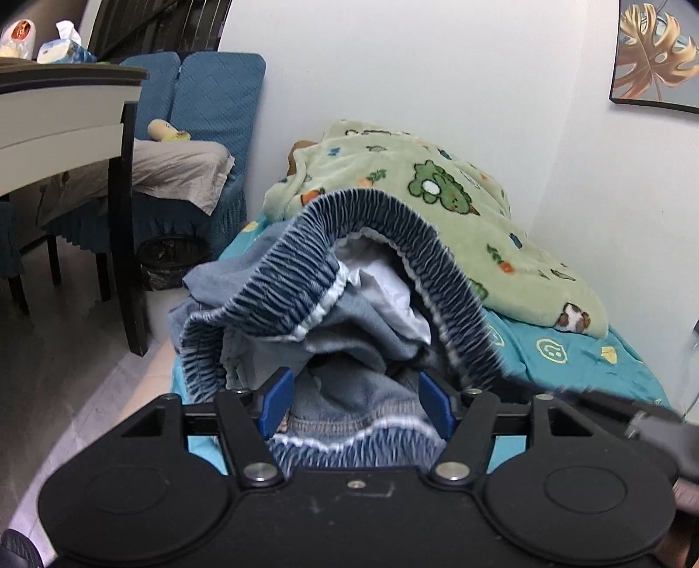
Which is nearer to us in this shot, the green blanket at (437, 196) or the point at (549, 101)? The green blanket at (437, 196)
Would the point at (164, 292) be farther from the viewpoint than the denim shorts at (350, 302)? (yes/no) Yes
How far into the scene is the point at (256, 196), counting from the camera? Round it. ~48 inches
Check if the point at (215, 387) is closer to camera than the point at (253, 59). (yes/no) Yes
Depth reading at the point at (293, 187)? Round it. ~26 inches
Quick one: depth of the point at (380, 36)? Round it. ~36 inches
What distance separates the green blanket at (437, 196) from the denim shorts at (350, 302)? Round it. ~23 inches
What's the straight distance from the point at (380, 36) over to the point at (293, 187)? Round it. ~32 inches
